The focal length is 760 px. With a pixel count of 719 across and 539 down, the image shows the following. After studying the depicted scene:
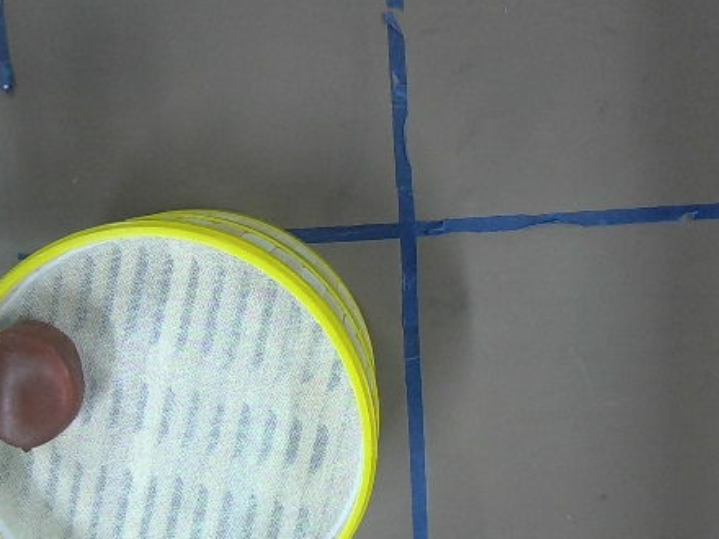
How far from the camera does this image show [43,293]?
392 mm

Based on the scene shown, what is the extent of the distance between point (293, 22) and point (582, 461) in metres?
0.34

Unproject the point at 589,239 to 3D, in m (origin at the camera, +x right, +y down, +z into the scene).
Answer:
(0.144, -0.019, 0.477)

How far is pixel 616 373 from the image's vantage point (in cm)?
48.9

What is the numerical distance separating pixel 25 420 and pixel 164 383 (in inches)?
2.75

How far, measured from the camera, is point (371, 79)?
1.527 feet

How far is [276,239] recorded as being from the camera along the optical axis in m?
0.43

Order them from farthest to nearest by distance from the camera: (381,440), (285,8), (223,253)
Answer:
1. (381,440)
2. (285,8)
3. (223,253)

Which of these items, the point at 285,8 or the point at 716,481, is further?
the point at 716,481

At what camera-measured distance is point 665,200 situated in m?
0.47

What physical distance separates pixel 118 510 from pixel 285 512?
0.09 meters

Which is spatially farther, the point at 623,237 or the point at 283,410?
the point at 623,237

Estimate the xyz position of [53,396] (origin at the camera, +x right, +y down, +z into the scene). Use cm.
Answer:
(-15.5, 6.4, 38.3)

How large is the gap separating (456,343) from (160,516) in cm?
20.6

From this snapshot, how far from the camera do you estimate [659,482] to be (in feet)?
1.64

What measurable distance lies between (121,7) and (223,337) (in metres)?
0.21

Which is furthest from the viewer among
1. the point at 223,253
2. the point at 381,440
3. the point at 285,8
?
the point at 381,440

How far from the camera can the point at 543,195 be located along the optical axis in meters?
0.47

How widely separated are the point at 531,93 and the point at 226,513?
30.4 cm

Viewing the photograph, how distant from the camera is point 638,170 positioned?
0.47 m

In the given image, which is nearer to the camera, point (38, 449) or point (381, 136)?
point (38, 449)

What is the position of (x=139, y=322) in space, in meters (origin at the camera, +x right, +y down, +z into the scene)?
(-0.116, 0.028, 0.400)

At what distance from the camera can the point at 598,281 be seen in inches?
18.94
